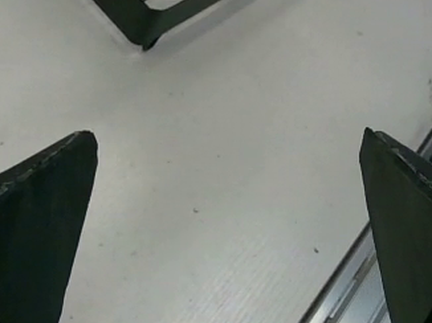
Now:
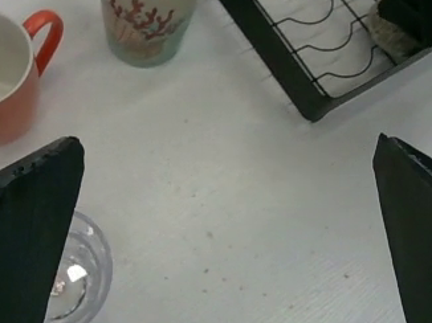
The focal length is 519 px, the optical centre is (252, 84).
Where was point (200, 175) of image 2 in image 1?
[9, 119]
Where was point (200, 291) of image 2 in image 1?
hidden
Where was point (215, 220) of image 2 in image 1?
hidden
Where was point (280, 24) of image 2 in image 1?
out of view
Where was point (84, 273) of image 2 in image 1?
out of view
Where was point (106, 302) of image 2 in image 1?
out of view
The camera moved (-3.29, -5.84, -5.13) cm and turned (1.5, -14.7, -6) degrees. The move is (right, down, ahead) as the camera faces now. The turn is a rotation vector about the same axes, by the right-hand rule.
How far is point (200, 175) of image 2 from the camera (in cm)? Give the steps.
Match in image 1: (9, 119)
Lens distortion: small
Corrected for the turn = (9, 119) rotated by (-1.5, 14.7, 6) degrees = (154, 112)
Parallax in y = 112 - 175 = -63 px
Pixels from centre = 112 - 84 = 28 px
Depth = (focal length · move down - pixels from centre · move ahead) / parallax = (519 · (-5.84) - 28 · (-5.13)) / (-63) = (-3030.96 - (-143.64)) / (-63) = -2887.32 / (-63) = 45.8 cm
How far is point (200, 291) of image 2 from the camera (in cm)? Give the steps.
Match in image 1: hidden, so can't triangulate
Depth ≈ 41.6 cm
